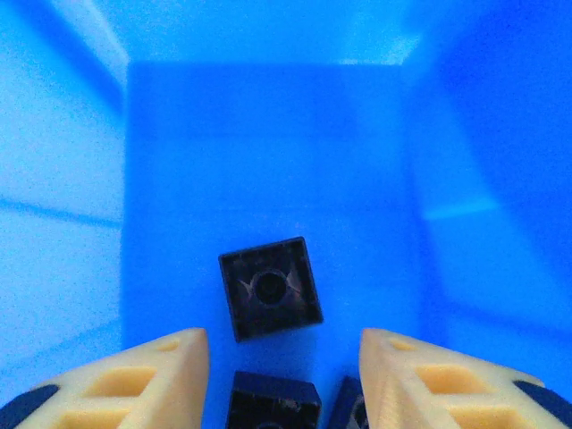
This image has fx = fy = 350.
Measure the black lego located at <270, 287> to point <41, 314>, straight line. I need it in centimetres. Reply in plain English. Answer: The black lego located at <270, 287> and point <41, 314> are 7.2 centimetres apart.
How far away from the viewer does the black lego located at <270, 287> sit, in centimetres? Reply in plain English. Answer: The distance between the lens and the black lego located at <270, 287> is 13.2 centimetres.
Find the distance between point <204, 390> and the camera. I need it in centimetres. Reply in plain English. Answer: Seen from the camera, point <204, 390> lies at a depth of 8.8 centimetres.
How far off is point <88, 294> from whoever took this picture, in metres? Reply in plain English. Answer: The range from the camera to point <88, 294> is 0.116 metres.
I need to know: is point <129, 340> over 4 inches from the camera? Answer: Yes
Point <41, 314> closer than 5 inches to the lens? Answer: Yes
